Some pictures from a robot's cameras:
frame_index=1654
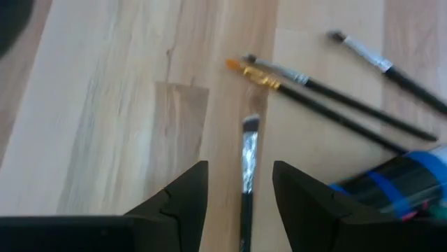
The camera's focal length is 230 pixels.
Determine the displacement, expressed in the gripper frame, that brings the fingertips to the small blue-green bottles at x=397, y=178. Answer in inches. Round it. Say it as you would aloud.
right four inches, down one inch, forward one inch
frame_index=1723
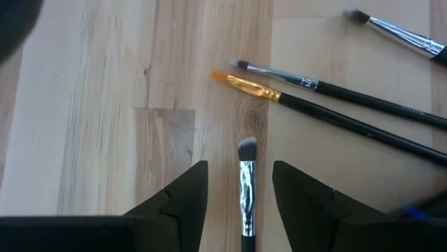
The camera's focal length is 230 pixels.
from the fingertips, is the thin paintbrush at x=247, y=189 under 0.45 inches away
no
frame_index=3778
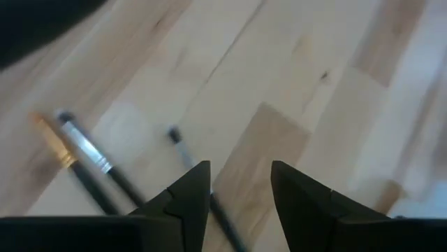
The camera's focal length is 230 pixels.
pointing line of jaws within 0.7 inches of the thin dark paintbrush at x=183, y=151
no
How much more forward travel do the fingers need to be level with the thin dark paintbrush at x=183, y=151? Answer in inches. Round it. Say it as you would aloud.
two inches
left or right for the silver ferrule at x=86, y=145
left
